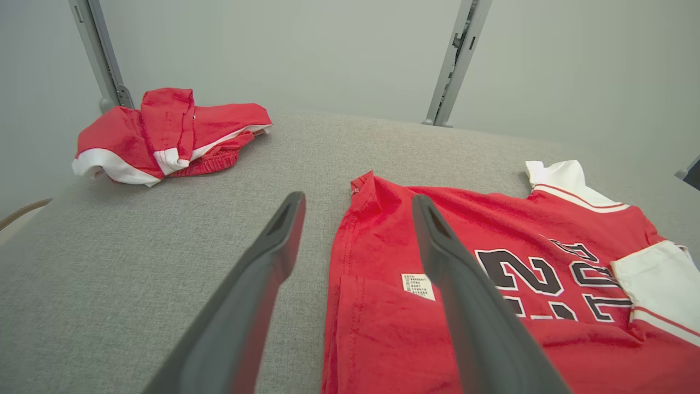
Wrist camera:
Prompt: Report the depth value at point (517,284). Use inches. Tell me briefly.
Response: Along the camera's viewing axis, point (517,284) is 9.5 inches out.

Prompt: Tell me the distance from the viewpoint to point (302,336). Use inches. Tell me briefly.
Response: Point (302,336) is at a depth of 7.8 inches.

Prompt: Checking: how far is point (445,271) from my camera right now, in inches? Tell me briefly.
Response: The depth of point (445,271) is 3.0 inches.

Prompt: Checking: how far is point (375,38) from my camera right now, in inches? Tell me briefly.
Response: Measured from the camera, point (375,38) is 29.9 inches away.

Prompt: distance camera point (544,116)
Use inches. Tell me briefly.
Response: The range from the camera to point (544,116) is 35.1 inches.

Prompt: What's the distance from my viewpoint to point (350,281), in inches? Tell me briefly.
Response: Seen from the camera, point (350,281) lies at a depth of 8.2 inches.

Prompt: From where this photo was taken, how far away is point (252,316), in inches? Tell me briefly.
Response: Seen from the camera, point (252,316) lies at a depth of 2.5 inches.

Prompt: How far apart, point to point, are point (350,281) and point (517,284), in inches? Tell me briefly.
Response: The distance separating point (350,281) and point (517,284) is roughly 6.2 inches.

